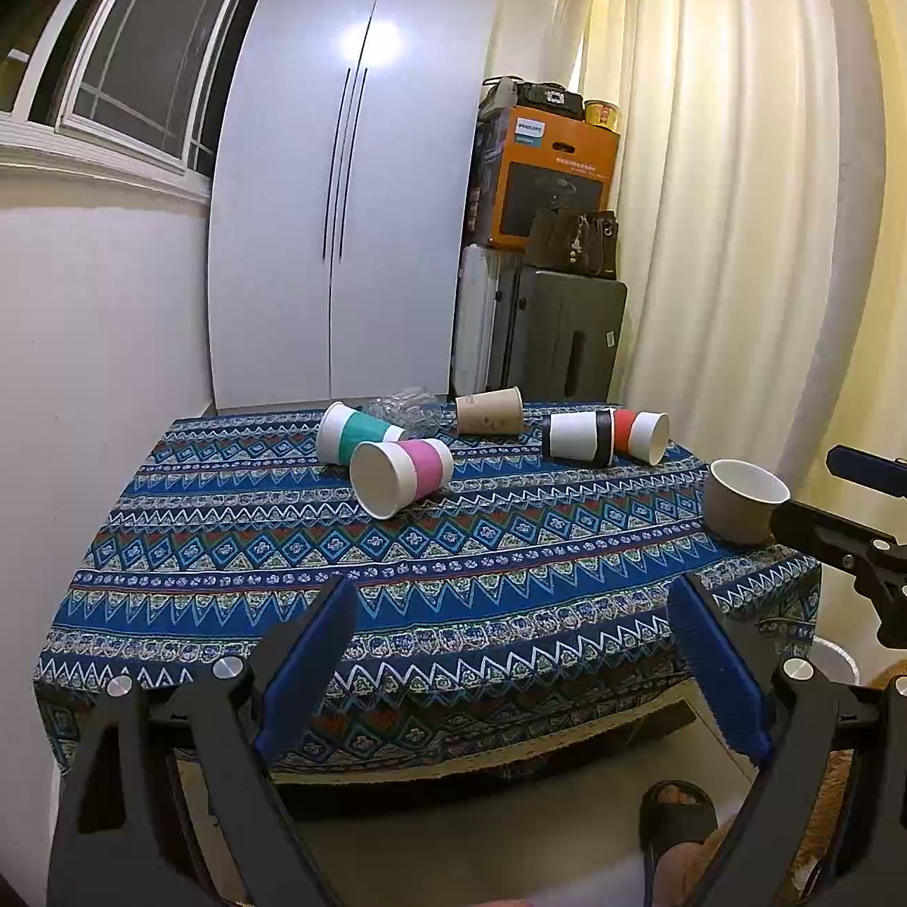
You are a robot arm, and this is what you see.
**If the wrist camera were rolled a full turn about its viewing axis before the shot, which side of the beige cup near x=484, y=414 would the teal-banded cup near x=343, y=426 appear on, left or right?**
Left.

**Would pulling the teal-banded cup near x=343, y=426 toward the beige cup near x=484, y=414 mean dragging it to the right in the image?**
Yes.

